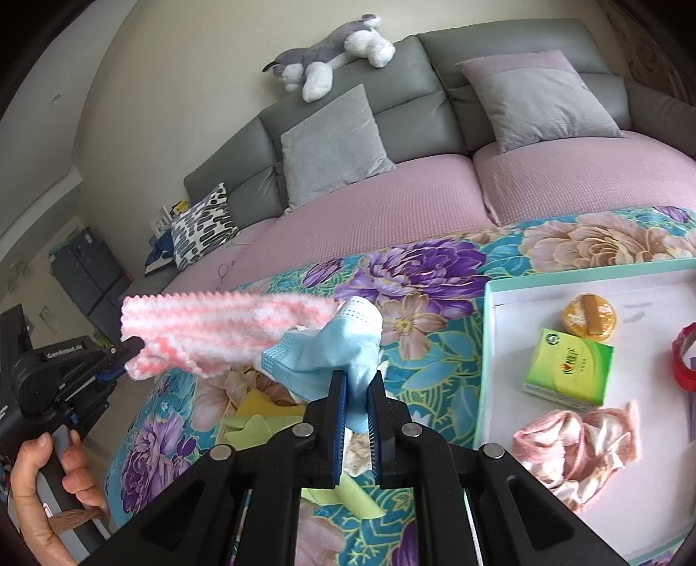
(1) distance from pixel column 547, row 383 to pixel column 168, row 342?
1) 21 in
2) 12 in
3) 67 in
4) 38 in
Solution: 2
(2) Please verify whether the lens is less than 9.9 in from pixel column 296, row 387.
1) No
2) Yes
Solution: 2
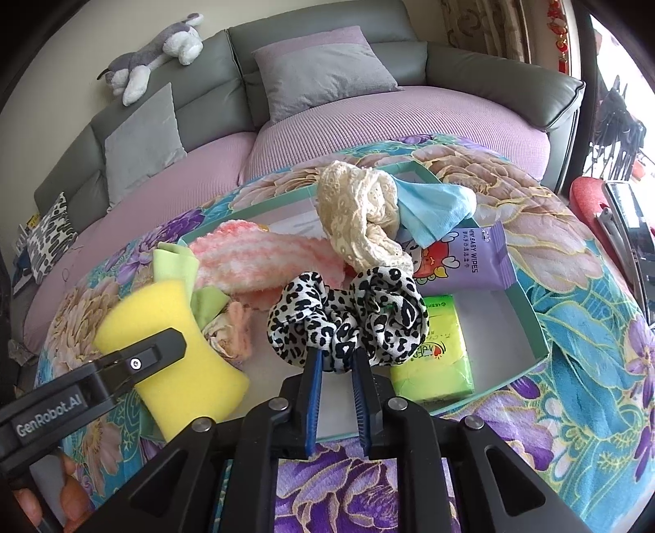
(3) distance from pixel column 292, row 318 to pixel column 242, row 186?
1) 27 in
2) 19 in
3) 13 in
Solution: 3
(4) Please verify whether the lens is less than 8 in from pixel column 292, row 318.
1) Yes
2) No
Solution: 1
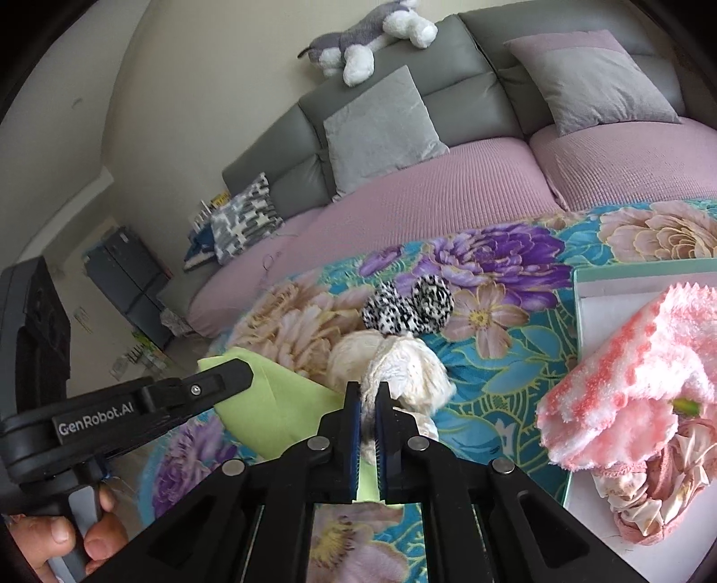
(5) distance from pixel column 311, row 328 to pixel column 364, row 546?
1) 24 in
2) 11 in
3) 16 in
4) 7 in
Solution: 2
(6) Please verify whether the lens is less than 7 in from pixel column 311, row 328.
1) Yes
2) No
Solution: 2
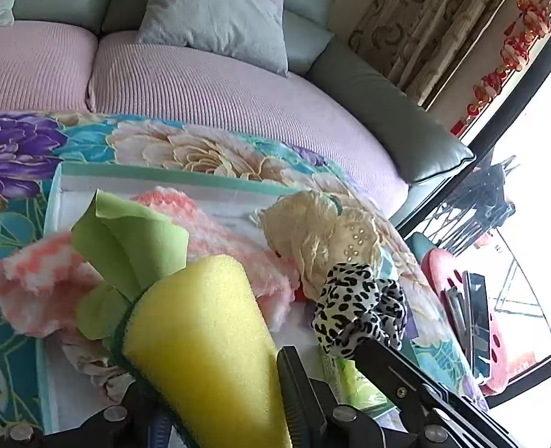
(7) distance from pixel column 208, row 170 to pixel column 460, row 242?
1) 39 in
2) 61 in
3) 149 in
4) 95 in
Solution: 2
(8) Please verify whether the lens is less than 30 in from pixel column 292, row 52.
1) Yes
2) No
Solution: 2
